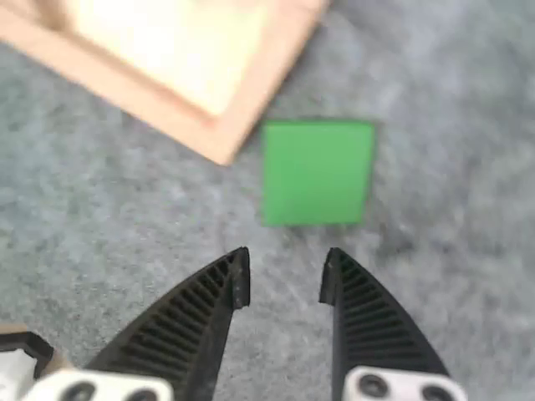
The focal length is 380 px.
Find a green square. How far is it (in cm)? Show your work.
Pixel: (318, 170)
Opposite edges: (263, 172), (371, 172)
Size in pixels = 371 - 263 = 108 px
True size ≈ 3.7 cm
Depth = focal length * true size / size in pixels = 380 * 3.7 / 108 = 13.0 cm
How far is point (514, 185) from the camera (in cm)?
13.7
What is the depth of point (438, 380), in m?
0.074
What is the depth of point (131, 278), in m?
0.156
